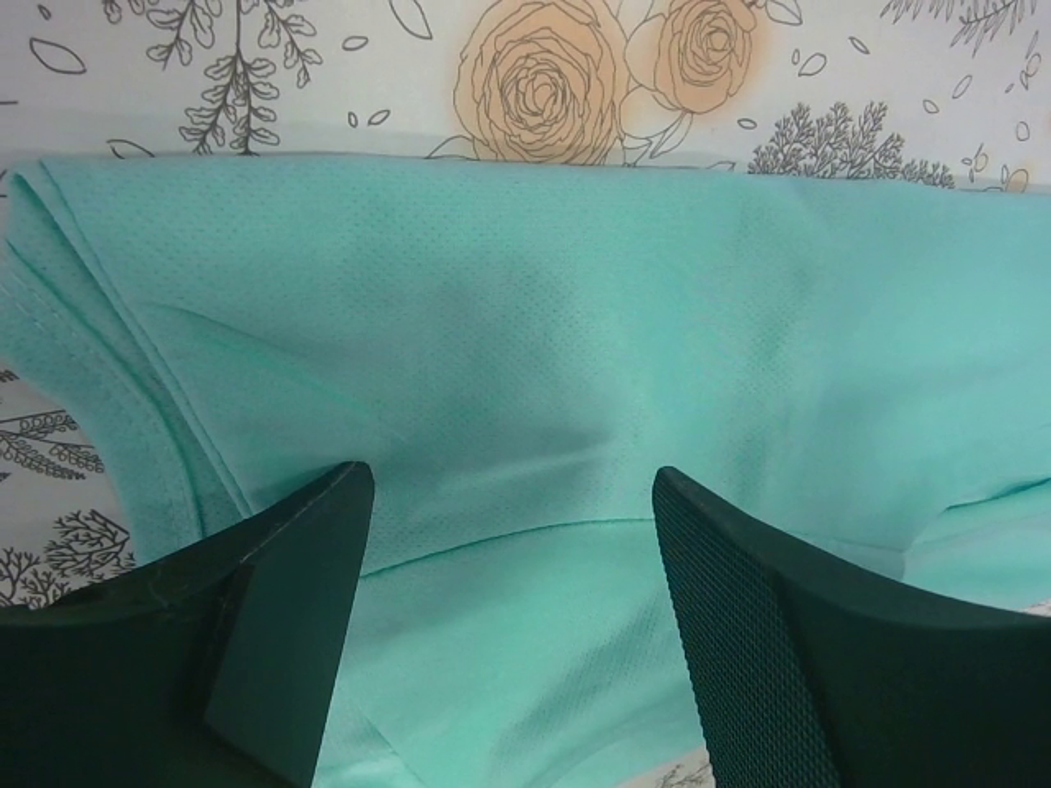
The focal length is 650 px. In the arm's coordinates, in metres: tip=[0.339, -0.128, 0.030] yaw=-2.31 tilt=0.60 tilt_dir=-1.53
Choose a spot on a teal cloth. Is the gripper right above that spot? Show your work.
Teal cloth: pixel (516, 337)
Spot straight below the gripper: (486, 453)
Gap right in the picture ≈ 0.008 m
Gap up in the picture ≈ 0.029 m
Picture right, in the arm's axes = (cos(yaw), sin(yaw)) = (cos(-2.31), sin(-2.31)) = (-0.674, -0.739)
Picture up, in the arm's axes = (-sin(yaw), cos(yaw)) = (0.739, -0.674)
Move = gap right × picture right + gap up × picture up = 0.008 × (-0.674, -0.739) + 0.029 × (0.739, -0.674) = (0.016, -0.025) m
Target = tip + move = (0.339, -0.128) + (0.016, -0.025) = (0.355, -0.153) m
Length of the move = √(0.016² + (-0.025)²) = 0.030 m
Lined up (within 0.02 m)? 0.030 ≥ 0.02, so no
